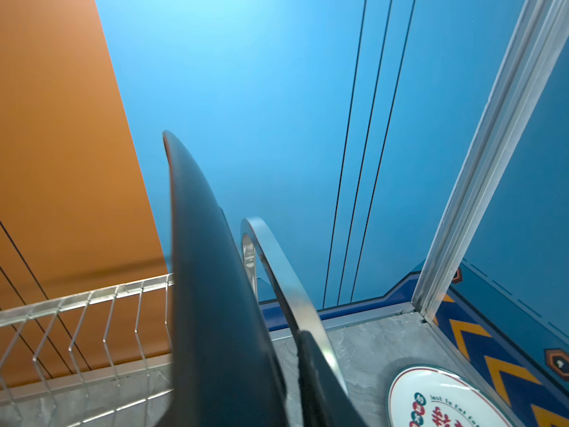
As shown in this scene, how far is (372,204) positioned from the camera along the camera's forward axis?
48.3 cm

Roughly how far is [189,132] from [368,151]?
295 millimetres

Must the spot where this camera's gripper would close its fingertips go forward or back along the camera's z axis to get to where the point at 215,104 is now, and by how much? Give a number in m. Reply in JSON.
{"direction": "forward", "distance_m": 0.222}

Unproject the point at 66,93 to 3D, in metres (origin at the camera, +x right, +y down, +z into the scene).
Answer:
(-0.264, -0.136, 0.261)

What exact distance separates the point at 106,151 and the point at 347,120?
0.355 meters

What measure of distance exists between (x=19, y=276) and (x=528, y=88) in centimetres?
84.7

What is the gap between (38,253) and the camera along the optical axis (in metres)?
0.338

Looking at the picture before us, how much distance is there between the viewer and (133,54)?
0.265 metres

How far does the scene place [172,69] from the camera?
284mm

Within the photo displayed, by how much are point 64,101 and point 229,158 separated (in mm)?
213

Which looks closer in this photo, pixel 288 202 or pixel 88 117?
pixel 88 117

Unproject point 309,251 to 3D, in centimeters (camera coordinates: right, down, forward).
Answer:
(4.7, 7.1, 49.6)

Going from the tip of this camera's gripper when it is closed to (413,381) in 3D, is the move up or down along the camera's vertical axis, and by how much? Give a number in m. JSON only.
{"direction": "down", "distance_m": 0.242}

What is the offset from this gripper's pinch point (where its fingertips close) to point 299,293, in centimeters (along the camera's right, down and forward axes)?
(1.7, -1.3, 2.2)

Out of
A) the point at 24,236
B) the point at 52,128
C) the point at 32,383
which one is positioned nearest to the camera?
the point at 52,128

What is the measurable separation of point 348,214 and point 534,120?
31.2 centimetres

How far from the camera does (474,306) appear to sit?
55.3cm

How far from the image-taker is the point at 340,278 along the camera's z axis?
564 millimetres

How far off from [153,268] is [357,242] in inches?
15.92

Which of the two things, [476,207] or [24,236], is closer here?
[24,236]

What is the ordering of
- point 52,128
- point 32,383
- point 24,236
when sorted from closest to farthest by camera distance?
point 52,128
point 24,236
point 32,383

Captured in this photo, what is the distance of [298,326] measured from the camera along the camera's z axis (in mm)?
104

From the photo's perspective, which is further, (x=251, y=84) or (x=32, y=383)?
(x=32, y=383)

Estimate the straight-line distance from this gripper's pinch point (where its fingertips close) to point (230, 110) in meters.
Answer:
0.303

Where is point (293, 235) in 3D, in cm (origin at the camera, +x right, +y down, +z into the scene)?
(1.4, 3.9, 46.5)

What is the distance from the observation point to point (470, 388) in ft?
1.543

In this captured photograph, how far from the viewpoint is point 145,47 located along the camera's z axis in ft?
0.872
